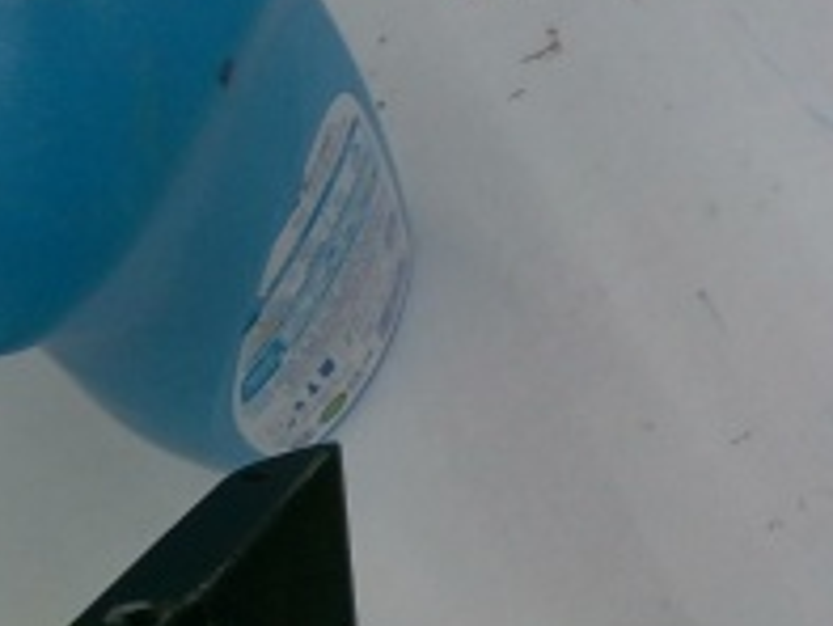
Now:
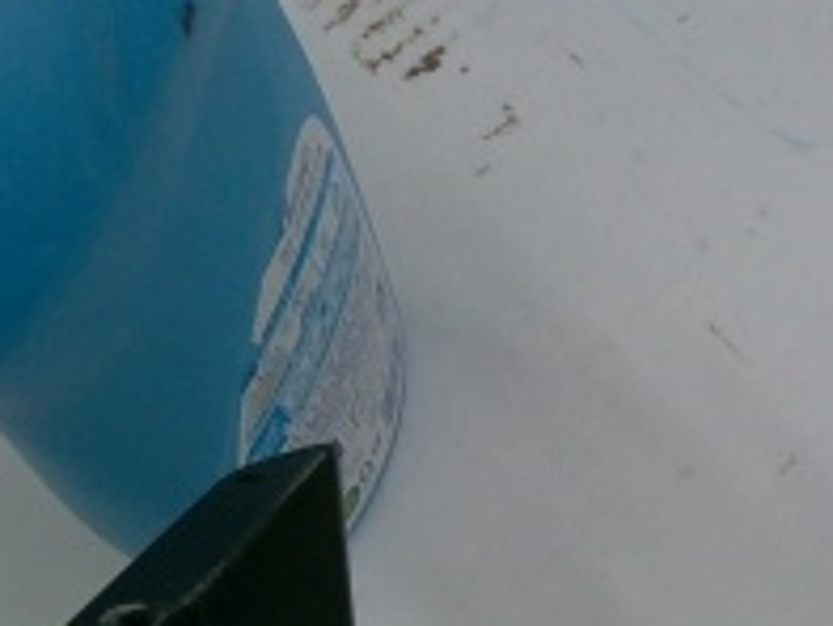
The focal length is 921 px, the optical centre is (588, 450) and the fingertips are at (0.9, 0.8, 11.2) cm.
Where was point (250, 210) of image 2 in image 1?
[266, 196]
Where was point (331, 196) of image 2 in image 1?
[351, 157]
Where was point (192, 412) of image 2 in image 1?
[197, 353]
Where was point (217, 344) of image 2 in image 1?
[225, 303]
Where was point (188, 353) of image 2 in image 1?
[198, 315]
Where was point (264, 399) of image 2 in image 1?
[263, 338]
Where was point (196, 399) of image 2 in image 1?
[202, 348]
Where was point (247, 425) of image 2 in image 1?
[245, 359]
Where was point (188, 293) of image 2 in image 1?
[203, 270]
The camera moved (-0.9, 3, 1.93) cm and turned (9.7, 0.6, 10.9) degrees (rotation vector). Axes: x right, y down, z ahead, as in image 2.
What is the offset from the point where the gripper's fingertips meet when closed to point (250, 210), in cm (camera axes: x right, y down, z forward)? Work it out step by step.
Match in image 1: (266, 196)
Lens distortion: small
Without the rotation = (266, 196) rotated by (-9.7, -0.6, -10.9) degrees = (237, 420)
Disparity in y = 420 - 210 = 210 px
Pixels from centre = 420 - 450 = -30 px
Depth = (focal length * move down - pixels from centre * move ahead) / disparity = (921 * 3 - (-30) * 1.93) / 210 = (2763 - (-57.9)) / 210 = 2820.9 / 210 = 13.4 cm
Right of the camera = (x - centre x) * depth / focal length = (250 - 588) * 13.4 / 921 = -4.9 cm
Down from the camera = (y - centre y) * depth / focal length = (210 - 450) * 13.4 / 921 = -3.5 cm
From the fingertips = (right, down, depth) - fingertips = (-4.9, -3.5, 13.4) - (0.9, 0.8, 11.2) = (-5.8, -4.3, 2.2) cm
Between the fingers? no
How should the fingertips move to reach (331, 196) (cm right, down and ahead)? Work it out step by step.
Match in image 1: (351, 157)
Lens distortion: small
Without the rotation = (351, 157) rotated by (-9.7, -0.6, -10.9) degrees = (314, 369)
Disparity in y = 369 - 196 = 173 px
Pixels from centre = 369 - 450 = -81 px
Depth = (focal length * move down - pixels from centre * move ahead) / disparity = (921 * 3 - (-81) * 1.93) / 173 = (2763 - (-156.33)) / 173 = 2919.33 / 173 = 16.9 cm
Right of the camera = (x - centre x) * depth / focal length = (331 - 588) * 16.9 / 921 = -4.7 cm
Down from the camera = (y - centre y) * depth / focal length = (196 - 450) * 16.9 / 921 = -4.7 cm
From the fingertips = (right, down, depth) - fingertips = (-4.7, -4.7, 16.9) - (0.9, 0.8, 11.2) = (-5.6, -5.5, 5.7) cm
Between the fingers? no
